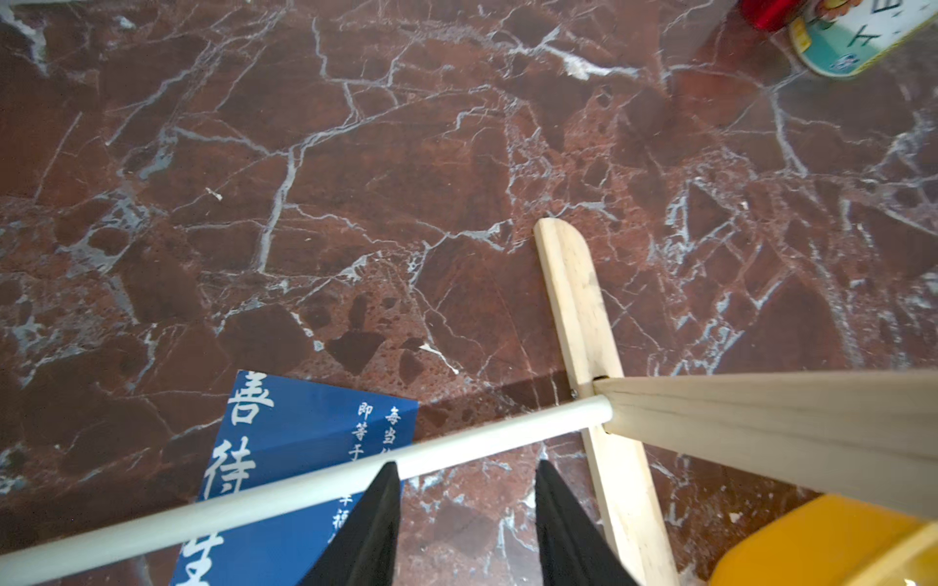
What is the projected distance from the fingertips to the white dowel crossbar @ <305, 487> along the approach direction? Roughly is fine.
Answer:
0.03 m
left/right + up/down from the tool axis to the white dowel crossbar @ <305, 487>
1) 0.07 m right, then 0.06 m up
2) 0.07 m left, then 0.06 m down
3) 0.07 m left, then 0.06 m up
4) 0.07 m right, then 0.06 m down
Answer:
2
